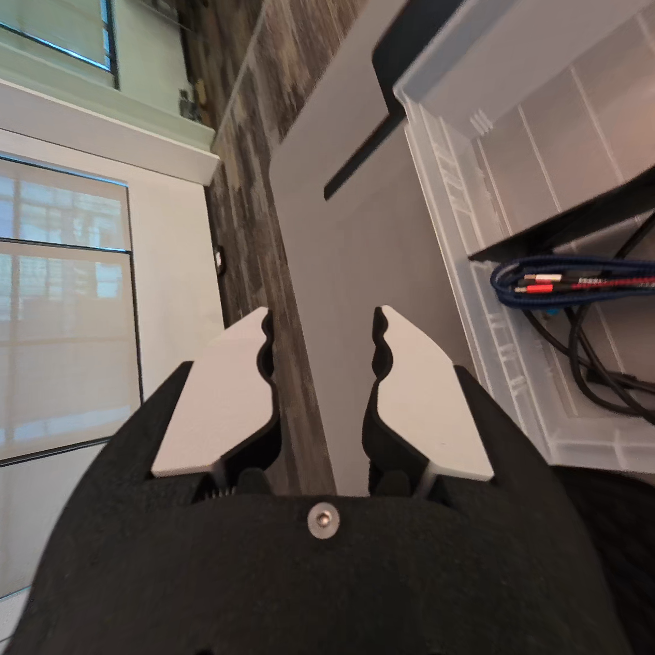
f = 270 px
Ranking the surface at x=30, y=86 and the surface at x=419, y=283 by distance from the camera, which comes out farther?
Looks like the surface at x=30, y=86.
Compute the depth of the surface at x=12, y=59 in camera coordinates. [meters]
It's about 2.01 metres away.
Distance of the surface at x=48, y=40 from the lens? [meters]
Maybe 2.63 metres.
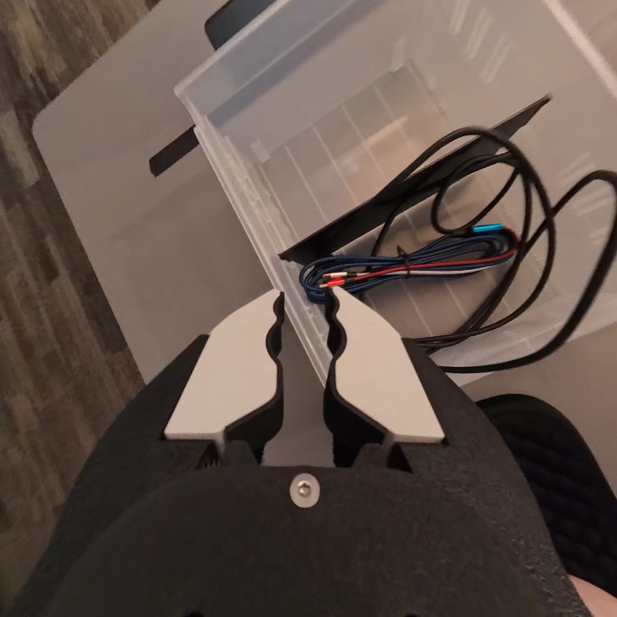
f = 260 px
Ranking the surface at x=424, y=12 and the surface at x=539, y=116 by distance from the camera, which comes out farther?
Looks like the surface at x=424, y=12.
Compute the depth of the surface at x=16, y=431 in camera coordinates. [meters]
It's about 1.37 metres away.
Distance of the surface at x=248, y=432 from the lens? [meters]
Maybe 0.07 metres.
